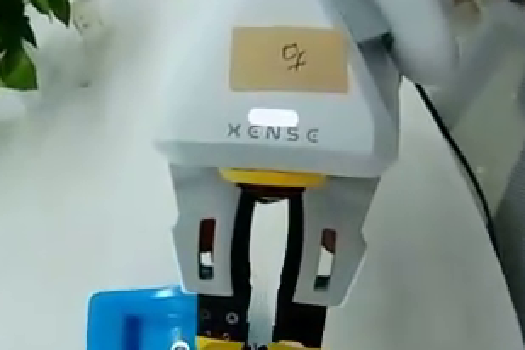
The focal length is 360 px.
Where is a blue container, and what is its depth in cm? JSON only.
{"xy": [136, 328], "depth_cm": 29.4}
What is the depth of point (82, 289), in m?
0.327
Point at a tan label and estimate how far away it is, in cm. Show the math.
Location: (272, 60)
Opposite edges: (231, 60), (345, 60)
Apparent size = 345 - 231 = 114 px
Physical size: about 2.5 cm
Depth = focal length * physical size / apparent size = 360 * 2.5 / 114 = 7.9 cm
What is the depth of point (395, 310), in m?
0.271
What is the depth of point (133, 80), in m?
0.514
